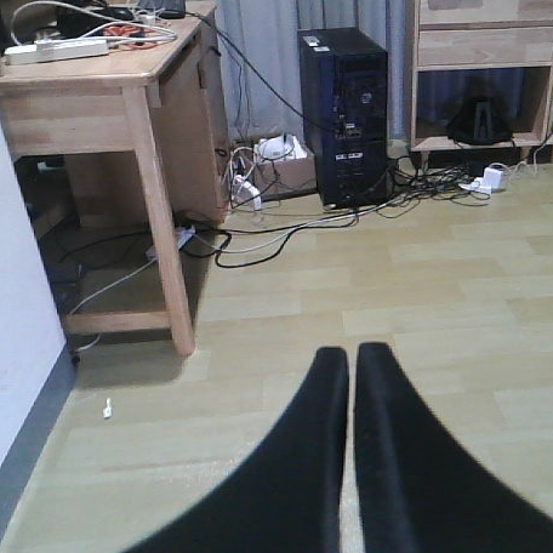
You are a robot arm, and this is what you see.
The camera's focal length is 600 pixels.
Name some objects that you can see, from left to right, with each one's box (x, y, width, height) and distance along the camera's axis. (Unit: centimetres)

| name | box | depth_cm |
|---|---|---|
| white power strip | [5, 39, 104, 26] | 133.0 |
| small white object | [234, 175, 28, 36] | 235.6 |
| cardboard box | [251, 146, 66, 55] | 238.7 |
| black computer tower | [298, 28, 91, 181] | 207.4 |
| small white object | [460, 166, 43, 29] | 245.0 |

